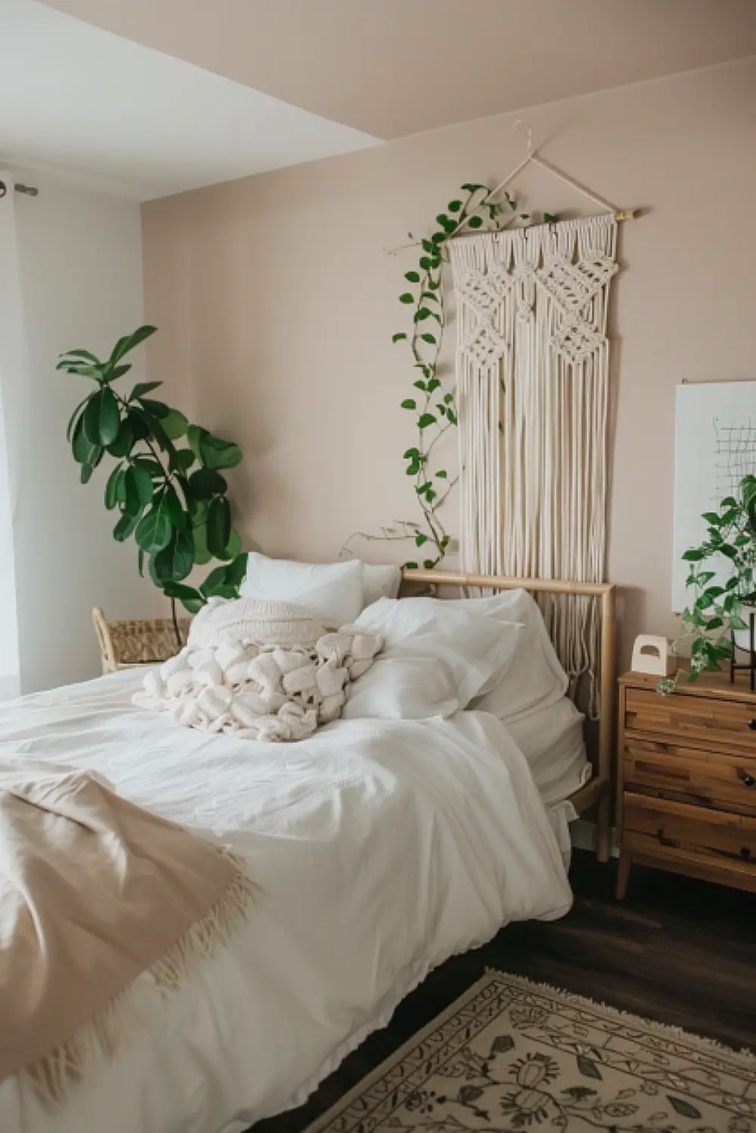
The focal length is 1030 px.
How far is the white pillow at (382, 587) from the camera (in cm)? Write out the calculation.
Edge pixels: (364, 563), (364, 607)
Physical span: about 15.9 cm
Apparent span = 607 - 563 = 44 px
Depth = focal length * physical span / apparent span = 1030 * 15.9 / 44 = 372.2 cm
